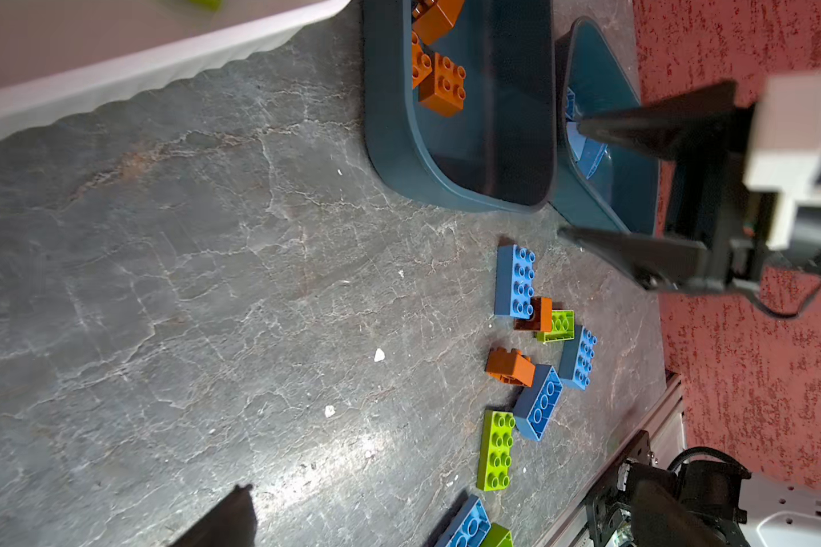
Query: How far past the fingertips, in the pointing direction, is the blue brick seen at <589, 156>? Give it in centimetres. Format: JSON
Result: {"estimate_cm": 40.8}
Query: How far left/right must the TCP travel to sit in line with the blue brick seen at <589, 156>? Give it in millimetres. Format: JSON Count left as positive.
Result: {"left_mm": -177}
